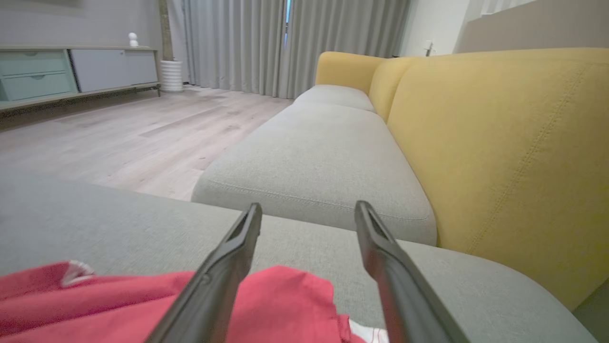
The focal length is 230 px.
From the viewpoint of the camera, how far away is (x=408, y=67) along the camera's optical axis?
4.096ft

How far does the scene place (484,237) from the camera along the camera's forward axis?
1.409 feet

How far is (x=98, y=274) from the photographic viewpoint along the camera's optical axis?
0.23 metres

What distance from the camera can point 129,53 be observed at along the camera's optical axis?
2.10 meters

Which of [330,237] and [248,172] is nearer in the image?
[330,237]

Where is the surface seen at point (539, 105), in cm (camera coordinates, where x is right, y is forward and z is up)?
(36.1, 34.4, 13.1)

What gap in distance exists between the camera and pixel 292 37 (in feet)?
10.04

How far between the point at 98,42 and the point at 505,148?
3.14 meters

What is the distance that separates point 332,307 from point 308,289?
2.4 centimetres

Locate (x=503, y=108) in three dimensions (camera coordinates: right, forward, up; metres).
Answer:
(0.356, 0.409, 0.148)

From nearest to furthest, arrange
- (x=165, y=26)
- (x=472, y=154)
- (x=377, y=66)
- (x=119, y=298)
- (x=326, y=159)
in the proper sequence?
(x=119, y=298)
(x=472, y=154)
(x=326, y=159)
(x=377, y=66)
(x=165, y=26)

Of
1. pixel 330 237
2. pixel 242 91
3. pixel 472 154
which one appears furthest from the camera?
pixel 242 91

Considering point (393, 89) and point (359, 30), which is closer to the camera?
point (393, 89)

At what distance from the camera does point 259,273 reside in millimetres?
197

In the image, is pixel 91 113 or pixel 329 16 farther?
pixel 329 16

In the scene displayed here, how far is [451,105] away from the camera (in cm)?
60.5

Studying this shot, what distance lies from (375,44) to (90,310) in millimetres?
3545

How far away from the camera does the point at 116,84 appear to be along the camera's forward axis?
2.04m

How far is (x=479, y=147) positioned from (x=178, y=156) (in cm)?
139.3

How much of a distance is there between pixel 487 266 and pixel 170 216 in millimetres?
467

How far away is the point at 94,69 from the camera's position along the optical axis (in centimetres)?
182.6

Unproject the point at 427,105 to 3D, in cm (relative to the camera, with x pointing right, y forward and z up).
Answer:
(40.6, 76.8, 28.0)

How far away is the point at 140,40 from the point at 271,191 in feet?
10.38
